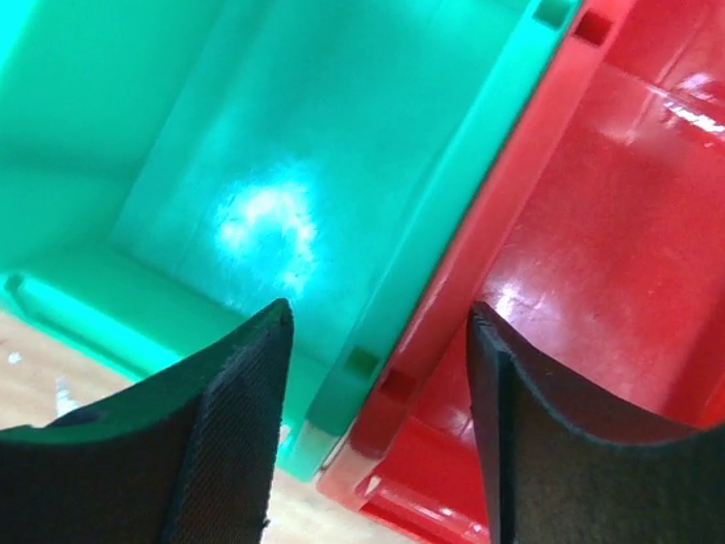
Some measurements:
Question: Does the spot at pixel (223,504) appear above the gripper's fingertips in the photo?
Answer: No.

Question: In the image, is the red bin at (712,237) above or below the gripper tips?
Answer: Above.

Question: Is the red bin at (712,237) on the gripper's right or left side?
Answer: Right.

